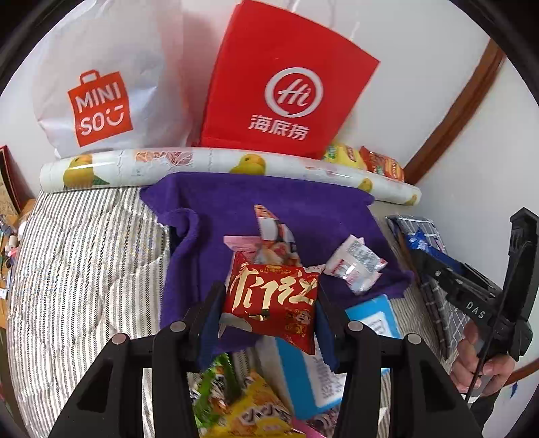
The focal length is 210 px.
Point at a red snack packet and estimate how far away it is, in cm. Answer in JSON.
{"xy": [270, 300], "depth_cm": 9.6}
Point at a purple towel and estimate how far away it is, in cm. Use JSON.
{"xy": [206, 207], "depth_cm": 26.3}
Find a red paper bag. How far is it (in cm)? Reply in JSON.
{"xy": [289, 79], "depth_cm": 22.2}
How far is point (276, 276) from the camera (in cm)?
10.7
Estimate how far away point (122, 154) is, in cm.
20.4
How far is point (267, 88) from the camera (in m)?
0.231
